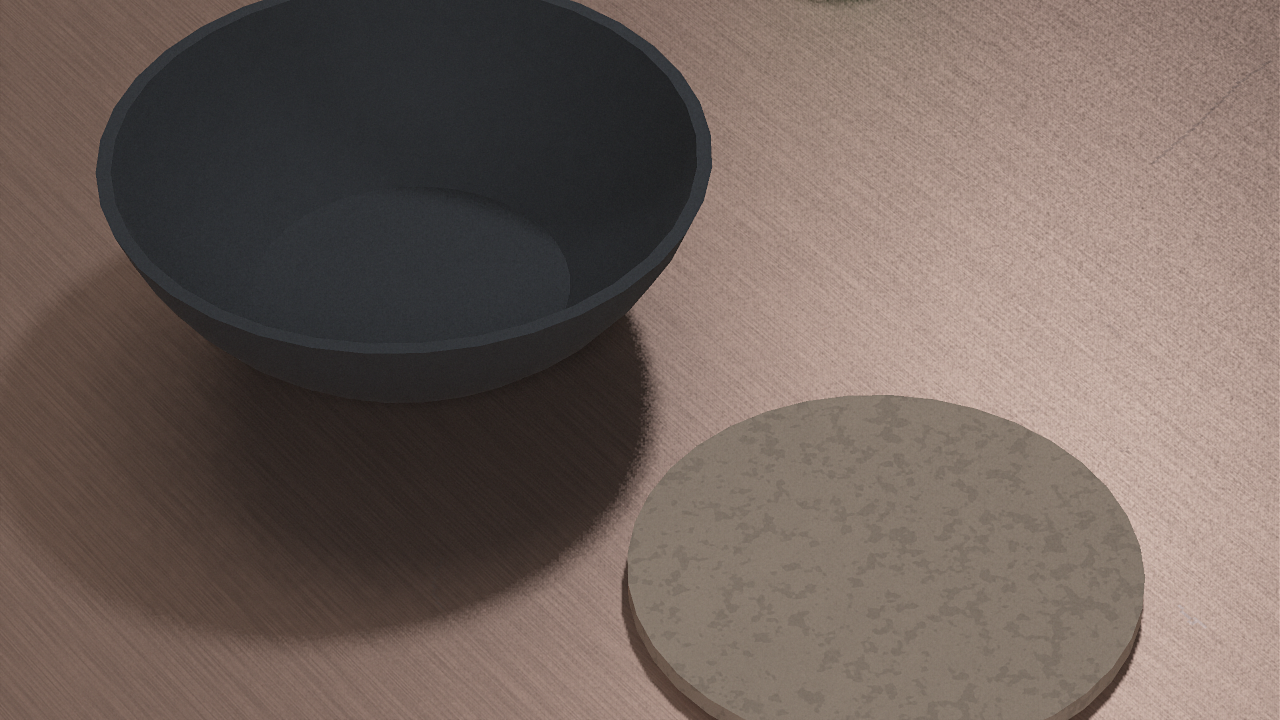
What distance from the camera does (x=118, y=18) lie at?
3.043ft

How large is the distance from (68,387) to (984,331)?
0.186 meters

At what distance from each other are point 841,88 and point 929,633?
0.573ft

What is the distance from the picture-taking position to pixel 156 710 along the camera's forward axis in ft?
2.505

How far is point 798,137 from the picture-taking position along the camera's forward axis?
2.933ft

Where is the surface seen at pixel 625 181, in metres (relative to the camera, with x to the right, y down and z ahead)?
(-0.003, -0.037, 0.854)

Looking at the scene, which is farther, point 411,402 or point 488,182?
point 488,182

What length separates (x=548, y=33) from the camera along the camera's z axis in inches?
34.17

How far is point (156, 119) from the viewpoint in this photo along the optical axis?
0.847 m

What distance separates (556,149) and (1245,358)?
0.150 meters

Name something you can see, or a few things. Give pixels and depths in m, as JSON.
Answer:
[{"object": "bowl", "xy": [404, 187], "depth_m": 0.874}]

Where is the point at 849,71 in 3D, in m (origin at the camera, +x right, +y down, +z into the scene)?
(0.046, -0.064, 0.912)

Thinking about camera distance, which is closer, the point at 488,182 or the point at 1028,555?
the point at 1028,555

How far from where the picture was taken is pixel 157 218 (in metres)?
0.837

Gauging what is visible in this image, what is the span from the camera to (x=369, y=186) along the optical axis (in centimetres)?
87.3

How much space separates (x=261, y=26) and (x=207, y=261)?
2.15 inches

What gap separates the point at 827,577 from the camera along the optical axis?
78.4cm
